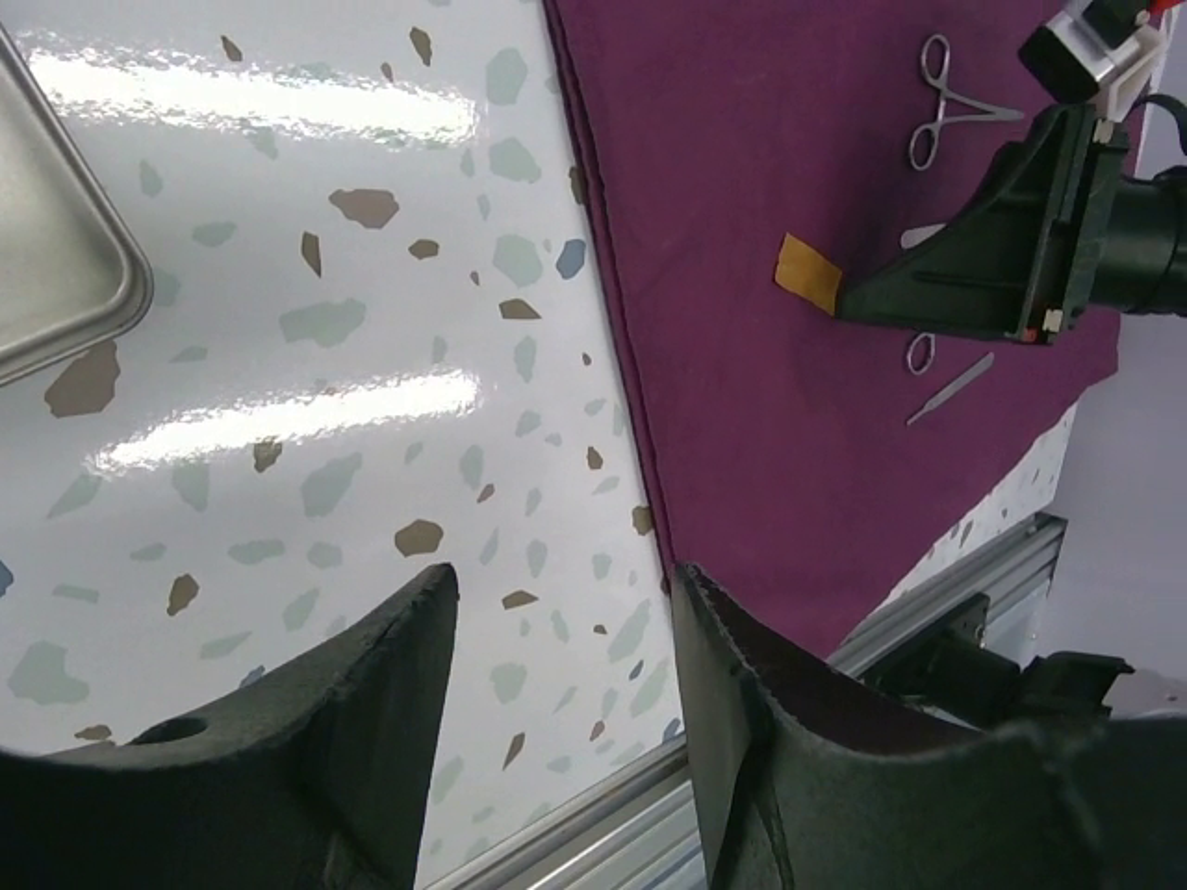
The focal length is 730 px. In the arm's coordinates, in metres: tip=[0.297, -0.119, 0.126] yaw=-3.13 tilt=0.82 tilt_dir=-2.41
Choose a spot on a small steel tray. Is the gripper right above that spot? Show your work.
Small steel tray: at (76, 279)
Where the gripper would land: (349, 430)
Offset right in the picture ≈ -0.063 m
Offset up in the picture ≈ 0.052 m
Picture right, in the arm's axes = (cos(yaw), sin(yaw)) = (cos(-3.13), sin(-3.13)) = (-1.000, -0.012)
Picture up, in the arm's axes = (-sin(yaw), cos(yaw)) = (0.012, -1.000)
Move = offset right × picture right + offset up × picture up = -0.063 × (-1.000, -0.012) + 0.052 × (0.012, -1.000) = (0.064, -0.051) m
New position = tip + move = (0.297, -0.119) + (0.064, -0.051) = (0.361, -0.170) m
Length of the move = √(0.064² + (-0.051)²) = 0.082 m
Lined up (within 0.02 m)? 0.082 ≥ 0.02, so no
